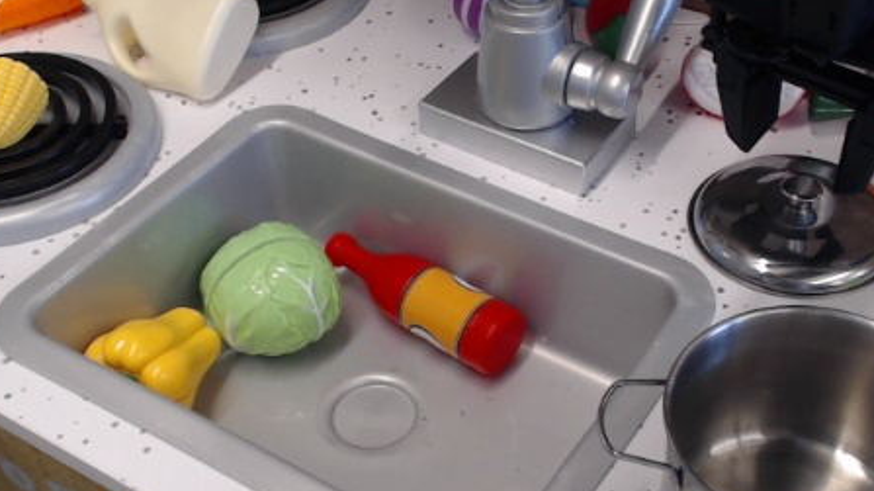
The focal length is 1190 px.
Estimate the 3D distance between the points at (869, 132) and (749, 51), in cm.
5.8
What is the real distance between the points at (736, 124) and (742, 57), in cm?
3.5
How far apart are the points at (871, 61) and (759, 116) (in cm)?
7.6
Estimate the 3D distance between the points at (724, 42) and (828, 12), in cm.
5.2
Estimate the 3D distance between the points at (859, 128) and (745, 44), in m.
0.057
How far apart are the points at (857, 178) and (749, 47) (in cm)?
6.8
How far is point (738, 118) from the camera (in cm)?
49.5
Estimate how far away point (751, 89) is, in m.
0.486
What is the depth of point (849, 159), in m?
0.469
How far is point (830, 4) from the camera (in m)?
0.429
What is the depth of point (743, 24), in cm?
47.4
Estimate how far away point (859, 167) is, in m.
0.468
